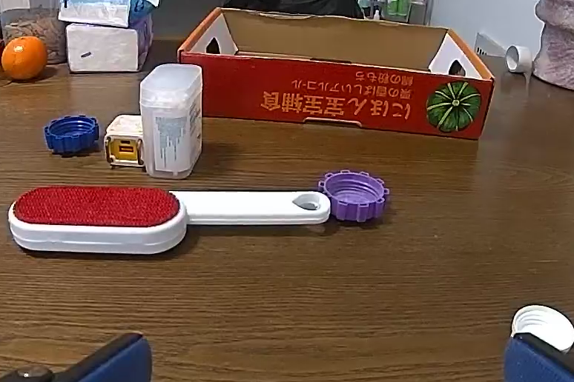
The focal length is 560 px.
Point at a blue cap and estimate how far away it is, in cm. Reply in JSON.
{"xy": [70, 134], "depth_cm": 48.5}
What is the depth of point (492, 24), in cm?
171.3
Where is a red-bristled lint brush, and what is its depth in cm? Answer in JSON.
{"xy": [50, 218], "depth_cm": 35.2}
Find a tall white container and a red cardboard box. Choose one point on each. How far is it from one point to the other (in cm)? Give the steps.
Tall white container: pixel (169, 94), depth ≈ 42.9 cm
Red cardboard box: pixel (276, 67), depth ≈ 54.9 cm
Gap in the image plane ≈ 9.0 cm
Depth gap = 54.9 - 42.9 = 12.0 cm
Distance = sqrt(gap in the image plane^2 + depth gap^2) = sqrt(9.0^2 + 12.0^2) = 15.0 cm
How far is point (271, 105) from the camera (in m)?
0.572
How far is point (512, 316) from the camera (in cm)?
35.4
